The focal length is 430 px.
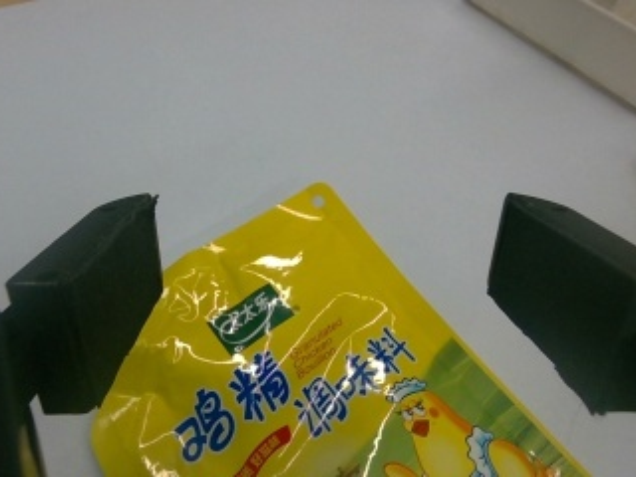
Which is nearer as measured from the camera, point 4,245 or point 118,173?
point 4,245

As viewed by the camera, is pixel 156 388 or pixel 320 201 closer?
pixel 156 388

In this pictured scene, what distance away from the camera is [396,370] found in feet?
0.604

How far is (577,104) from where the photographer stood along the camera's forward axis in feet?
1.168

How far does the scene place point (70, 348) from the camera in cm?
6.5

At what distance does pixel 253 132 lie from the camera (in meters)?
0.270

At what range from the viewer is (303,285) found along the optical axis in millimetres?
196

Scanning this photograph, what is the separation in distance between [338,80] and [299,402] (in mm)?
237

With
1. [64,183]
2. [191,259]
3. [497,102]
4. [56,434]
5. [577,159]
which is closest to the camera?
[56,434]

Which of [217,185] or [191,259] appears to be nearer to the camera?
[191,259]

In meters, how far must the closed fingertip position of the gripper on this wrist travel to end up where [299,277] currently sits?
0.087

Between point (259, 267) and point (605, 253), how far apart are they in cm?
14.2

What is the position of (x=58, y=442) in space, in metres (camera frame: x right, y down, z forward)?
(-0.097, 0.076, 0.155)

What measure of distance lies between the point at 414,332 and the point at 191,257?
0.107 meters

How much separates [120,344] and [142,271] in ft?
0.053

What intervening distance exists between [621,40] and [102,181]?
0.381 metres

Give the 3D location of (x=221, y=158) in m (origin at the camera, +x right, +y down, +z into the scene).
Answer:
(-0.057, -0.048, 0.253)

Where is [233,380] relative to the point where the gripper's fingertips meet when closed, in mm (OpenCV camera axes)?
(-38, 49, 53)

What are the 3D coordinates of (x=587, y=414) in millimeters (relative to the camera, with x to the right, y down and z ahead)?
(124, 82, 204)

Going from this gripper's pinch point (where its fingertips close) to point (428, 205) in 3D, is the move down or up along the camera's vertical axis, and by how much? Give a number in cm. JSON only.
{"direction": "up", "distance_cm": 2.6}

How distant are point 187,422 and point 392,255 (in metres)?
0.132

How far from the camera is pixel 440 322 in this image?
0.203m

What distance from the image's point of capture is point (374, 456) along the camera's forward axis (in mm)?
162

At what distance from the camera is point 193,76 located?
0.957 ft

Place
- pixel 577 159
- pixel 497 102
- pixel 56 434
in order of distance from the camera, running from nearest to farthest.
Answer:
pixel 56 434 → pixel 577 159 → pixel 497 102

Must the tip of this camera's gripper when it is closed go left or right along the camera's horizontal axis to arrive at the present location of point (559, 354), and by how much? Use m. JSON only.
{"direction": "right", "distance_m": 0.041}

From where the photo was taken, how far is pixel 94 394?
6.9 centimetres
